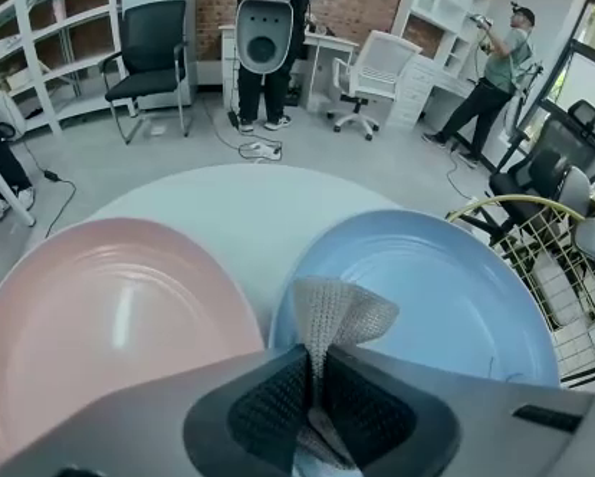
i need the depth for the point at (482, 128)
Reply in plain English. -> In camera coordinates, the point at (482, 128) has a depth of 166.0 centimeters.
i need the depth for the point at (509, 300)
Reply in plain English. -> In camera coordinates, the point at (509, 300) has a depth of 15.8 centimeters.
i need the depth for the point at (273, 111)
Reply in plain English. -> In camera coordinates, the point at (273, 111) has a depth of 151.4 centimeters.
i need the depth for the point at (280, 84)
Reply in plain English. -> In camera coordinates, the point at (280, 84) has a depth of 134.6 centimeters.
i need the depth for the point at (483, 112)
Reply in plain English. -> In camera coordinates, the point at (483, 112) has a depth of 153.8 centimeters.
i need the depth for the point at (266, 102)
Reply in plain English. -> In camera coordinates, the point at (266, 102) has a depth of 148.1 centimeters.
